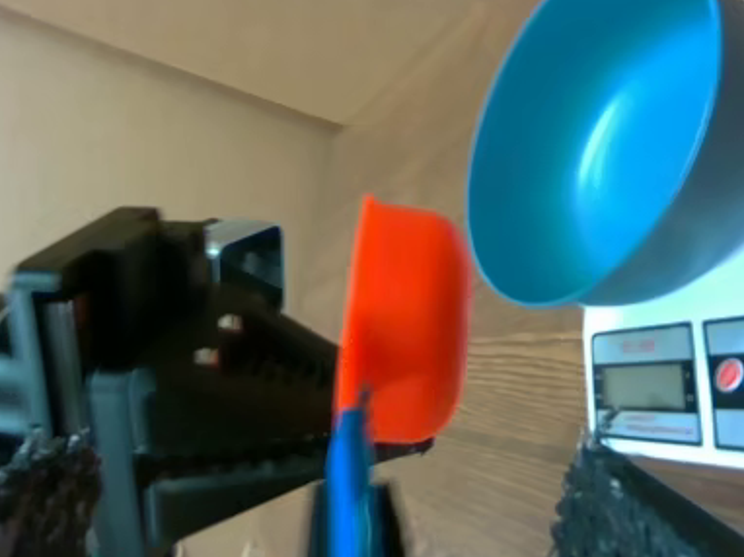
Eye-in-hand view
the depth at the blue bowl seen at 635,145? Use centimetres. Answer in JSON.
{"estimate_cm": 33.3}

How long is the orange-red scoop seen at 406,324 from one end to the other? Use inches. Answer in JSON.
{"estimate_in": 2.1}

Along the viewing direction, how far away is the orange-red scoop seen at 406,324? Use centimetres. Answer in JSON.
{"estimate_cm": 13.7}

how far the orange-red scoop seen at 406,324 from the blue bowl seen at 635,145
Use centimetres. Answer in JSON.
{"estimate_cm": 25.2}

